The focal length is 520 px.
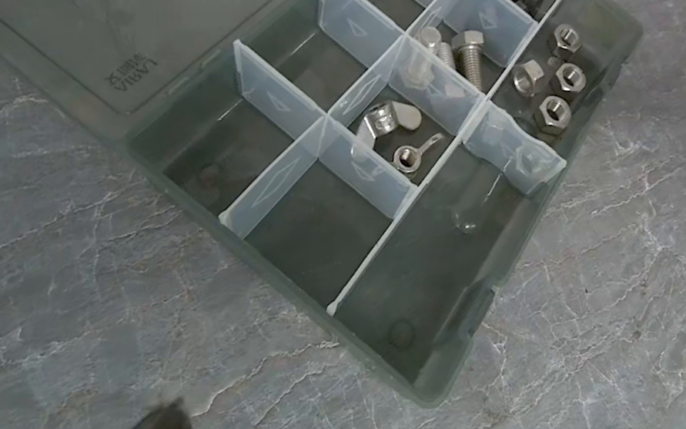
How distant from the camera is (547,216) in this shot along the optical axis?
0.34m

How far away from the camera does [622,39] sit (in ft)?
1.14

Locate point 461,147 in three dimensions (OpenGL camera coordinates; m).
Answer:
(0.083, 0.044, -0.346)

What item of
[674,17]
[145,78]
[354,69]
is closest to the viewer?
[145,78]

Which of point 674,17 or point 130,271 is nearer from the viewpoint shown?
point 130,271

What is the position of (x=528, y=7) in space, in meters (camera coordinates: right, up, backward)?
(0.145, 0.151, -0.367)

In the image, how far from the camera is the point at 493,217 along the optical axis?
0.33 m

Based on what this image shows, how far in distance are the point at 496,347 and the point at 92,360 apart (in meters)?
0.21

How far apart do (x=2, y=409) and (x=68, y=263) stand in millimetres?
64

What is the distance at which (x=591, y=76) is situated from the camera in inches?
14.51

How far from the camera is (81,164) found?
1.058 ft

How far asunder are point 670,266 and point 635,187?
57 millimetres

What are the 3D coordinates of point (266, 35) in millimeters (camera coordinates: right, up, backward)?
(-44, 103, -316)

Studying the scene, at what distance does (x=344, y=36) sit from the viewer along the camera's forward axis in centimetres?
34.6

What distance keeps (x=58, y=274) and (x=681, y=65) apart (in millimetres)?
470

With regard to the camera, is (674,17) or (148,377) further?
(674,17)

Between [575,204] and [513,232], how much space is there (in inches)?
2.42

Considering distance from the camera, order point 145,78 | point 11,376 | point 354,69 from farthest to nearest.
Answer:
point 354,69, point 145,78, point 11,376

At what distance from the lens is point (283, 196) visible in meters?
0.32

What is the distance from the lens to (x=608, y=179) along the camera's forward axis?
13.93 inches

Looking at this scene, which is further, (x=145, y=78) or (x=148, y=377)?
(x=145, y=78)

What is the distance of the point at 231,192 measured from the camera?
32.0 cm

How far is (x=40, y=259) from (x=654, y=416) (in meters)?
0.36
